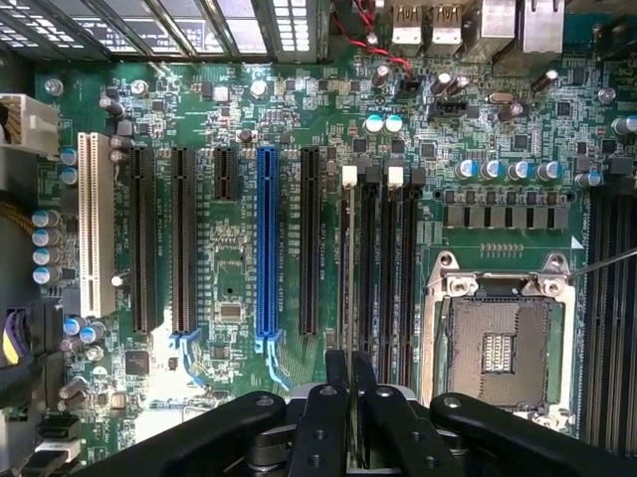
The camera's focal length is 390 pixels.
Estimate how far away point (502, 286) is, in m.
0.195
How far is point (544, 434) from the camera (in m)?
0.085
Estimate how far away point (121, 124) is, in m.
0.190
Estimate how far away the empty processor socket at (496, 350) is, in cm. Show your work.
Physical span ≈ 4.9 cm
Edges: (450, 348), (546, 354)
Apparent span = √((546 − 450)² + (354 − 348)²) = 96 px
Depth = focal length × physical span / apparent span = 390 × 4.9 / 96 = 19.9 cm
